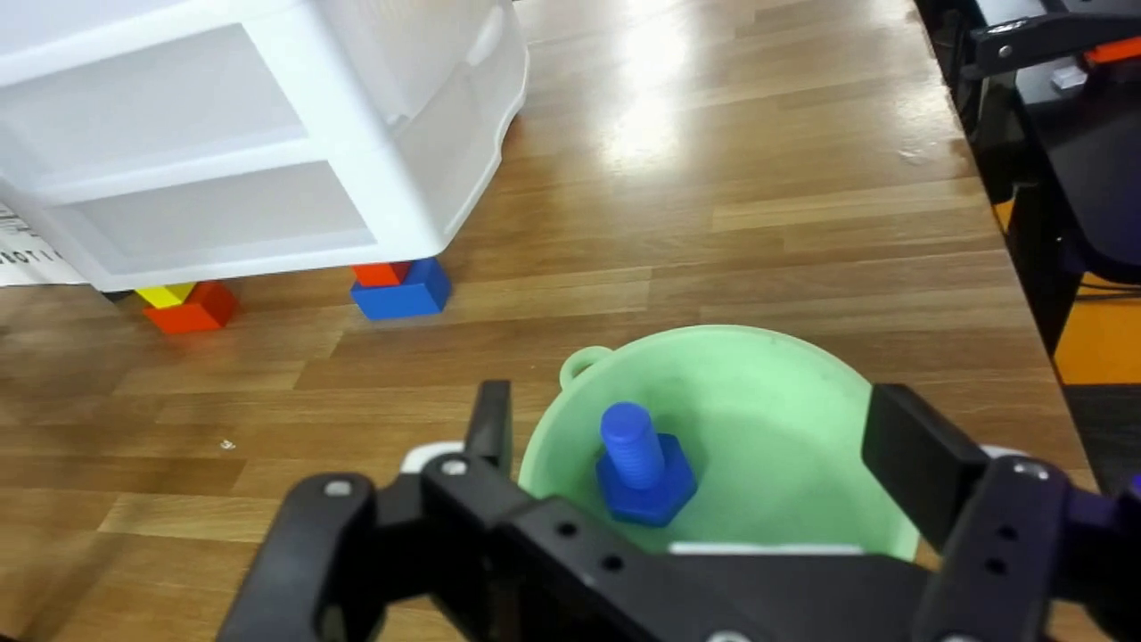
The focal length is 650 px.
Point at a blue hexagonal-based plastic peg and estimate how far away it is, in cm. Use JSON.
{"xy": [644, 471], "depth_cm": 29.6}
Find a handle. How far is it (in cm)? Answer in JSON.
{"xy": [592, 353], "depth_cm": 34.5}
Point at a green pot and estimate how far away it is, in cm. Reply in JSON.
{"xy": [759, 399], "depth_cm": 32.5}
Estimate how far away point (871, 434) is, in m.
0.157
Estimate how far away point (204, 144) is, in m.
0.386
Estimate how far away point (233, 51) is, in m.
0.341
